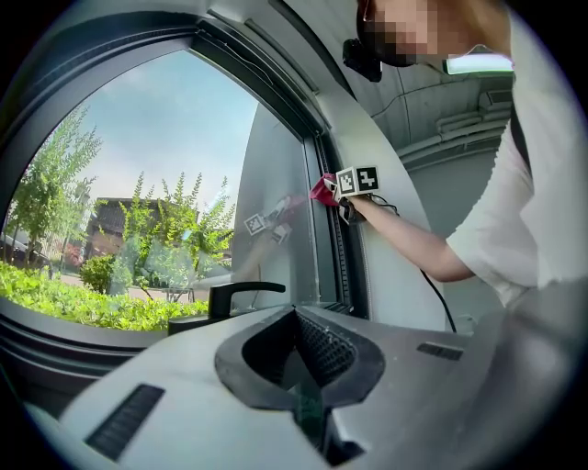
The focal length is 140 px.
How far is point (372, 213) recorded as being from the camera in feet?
1.011

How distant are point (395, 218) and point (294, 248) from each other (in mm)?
300

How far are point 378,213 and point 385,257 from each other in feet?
0.548

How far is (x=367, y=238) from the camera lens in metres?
0.428

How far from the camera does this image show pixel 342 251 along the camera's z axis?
40.7cm

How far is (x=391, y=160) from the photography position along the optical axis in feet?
1.319

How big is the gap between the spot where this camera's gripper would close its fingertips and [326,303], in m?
0.303

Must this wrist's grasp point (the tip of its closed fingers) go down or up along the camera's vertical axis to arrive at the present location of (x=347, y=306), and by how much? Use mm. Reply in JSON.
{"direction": "down", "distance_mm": 142}

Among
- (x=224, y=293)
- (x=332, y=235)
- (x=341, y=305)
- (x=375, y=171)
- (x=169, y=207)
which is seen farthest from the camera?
(x=332, y=235)

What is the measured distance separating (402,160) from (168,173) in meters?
2.193

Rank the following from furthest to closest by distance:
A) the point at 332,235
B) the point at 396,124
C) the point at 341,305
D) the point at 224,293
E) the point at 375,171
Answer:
the point at 396,124 > the point at 332,235 > the point at 341,305 > the point at 375,171 > the point at 224,293

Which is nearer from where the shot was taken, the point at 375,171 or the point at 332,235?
the point at 375,171

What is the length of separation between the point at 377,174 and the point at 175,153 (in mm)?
452

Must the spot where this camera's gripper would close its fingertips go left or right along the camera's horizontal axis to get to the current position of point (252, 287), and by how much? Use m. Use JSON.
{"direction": "left", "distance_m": 0.064}

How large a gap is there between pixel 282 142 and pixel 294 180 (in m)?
0.184

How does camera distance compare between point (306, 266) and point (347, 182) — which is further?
point (306, 266)

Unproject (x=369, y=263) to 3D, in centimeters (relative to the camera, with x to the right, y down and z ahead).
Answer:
(25.3, 8.9, 40.7)

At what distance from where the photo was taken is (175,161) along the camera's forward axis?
0.220m

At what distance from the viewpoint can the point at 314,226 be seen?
475 millimetres

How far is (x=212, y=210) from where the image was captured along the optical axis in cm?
27.4

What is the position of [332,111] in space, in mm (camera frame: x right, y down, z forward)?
(245, -746, 643)

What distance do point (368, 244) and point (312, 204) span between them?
0.795 ft

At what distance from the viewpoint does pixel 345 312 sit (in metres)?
0.325

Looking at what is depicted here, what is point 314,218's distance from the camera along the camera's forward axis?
1.579 feet

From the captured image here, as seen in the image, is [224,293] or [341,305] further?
[341,305]

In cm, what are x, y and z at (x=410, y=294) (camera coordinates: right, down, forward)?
(33.9, 16.5, 30.6)

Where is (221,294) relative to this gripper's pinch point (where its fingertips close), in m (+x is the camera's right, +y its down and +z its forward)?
(-0.092, 0.017, 0.042)
